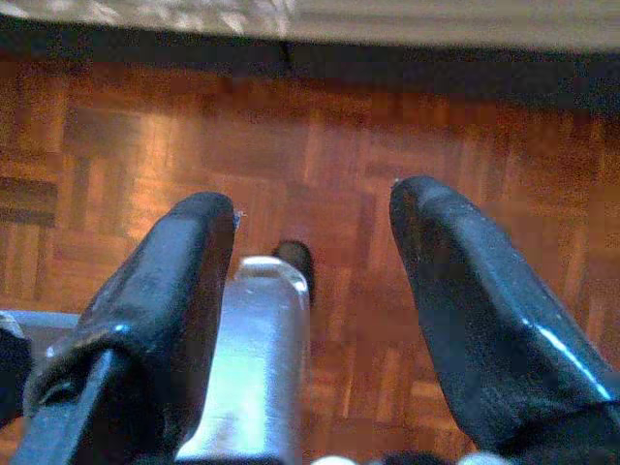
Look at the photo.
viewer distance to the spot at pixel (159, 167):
26 inches.
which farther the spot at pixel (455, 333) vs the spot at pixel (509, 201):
The spot at pixel (509, 201).
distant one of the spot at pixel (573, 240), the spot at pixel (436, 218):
The spot at pixel (573, 240).
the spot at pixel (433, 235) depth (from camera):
3 inches.
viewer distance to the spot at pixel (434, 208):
3 inches.
